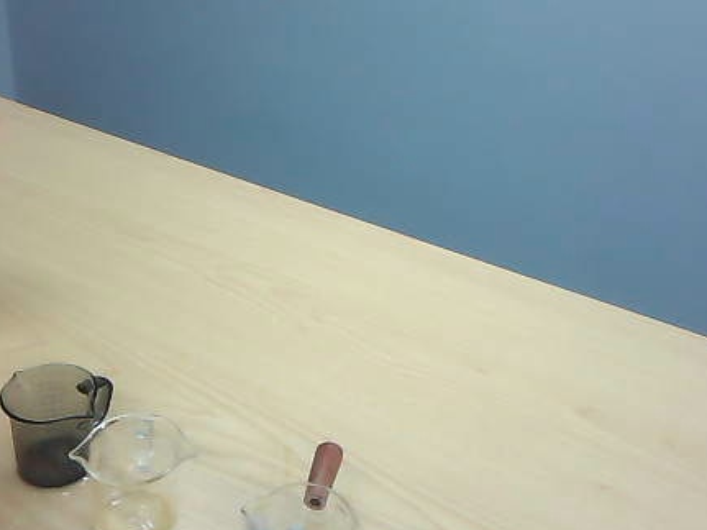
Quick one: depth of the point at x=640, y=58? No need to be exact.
about 1.5 m
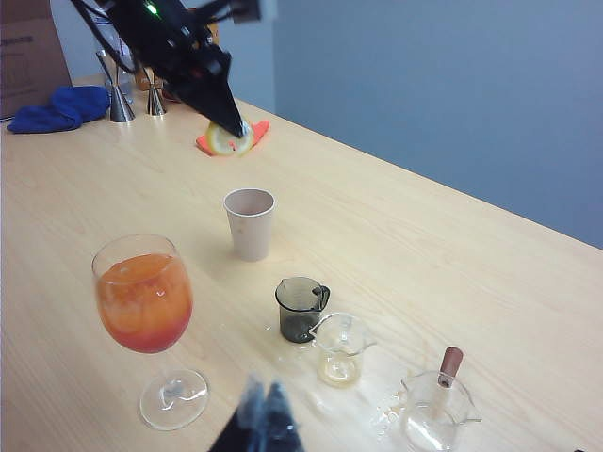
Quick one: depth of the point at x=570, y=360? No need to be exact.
about 0.5 m
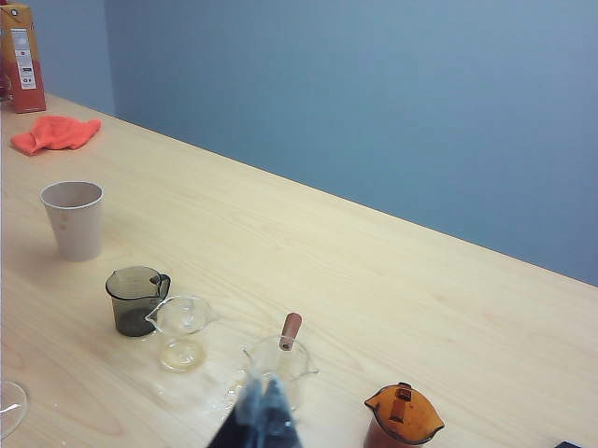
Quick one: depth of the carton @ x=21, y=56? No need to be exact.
about 1.0 m
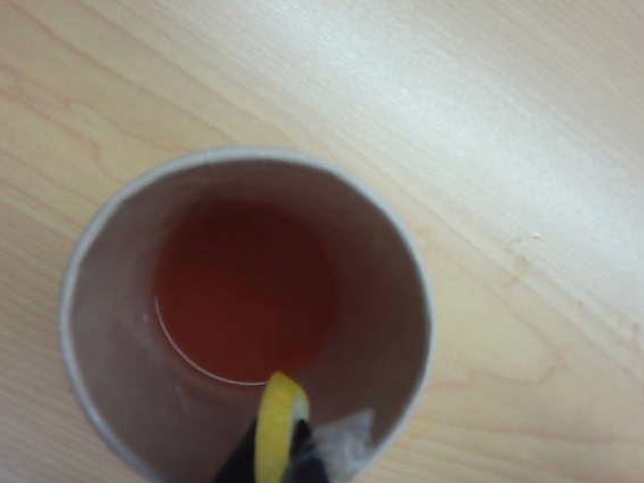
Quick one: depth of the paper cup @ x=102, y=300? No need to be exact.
about 0.1 m
